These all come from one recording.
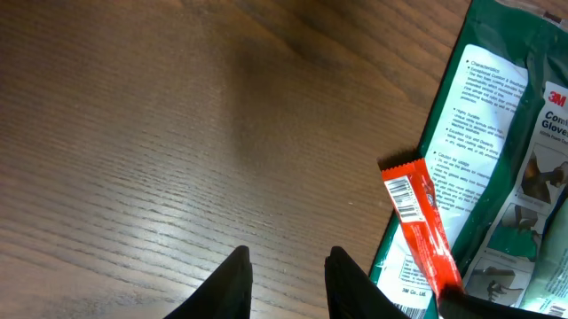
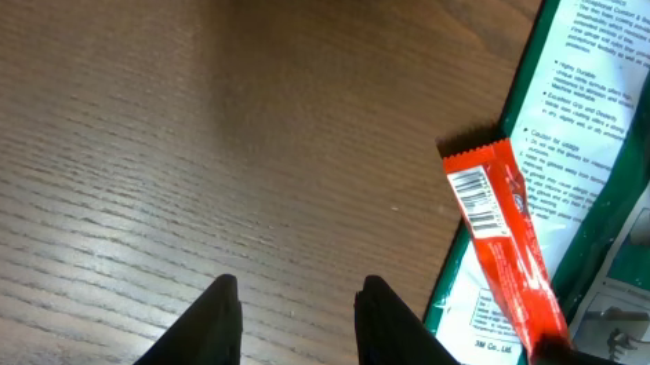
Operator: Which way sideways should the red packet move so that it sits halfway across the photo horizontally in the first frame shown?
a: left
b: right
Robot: a
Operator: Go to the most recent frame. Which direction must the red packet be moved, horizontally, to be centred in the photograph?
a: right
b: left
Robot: b
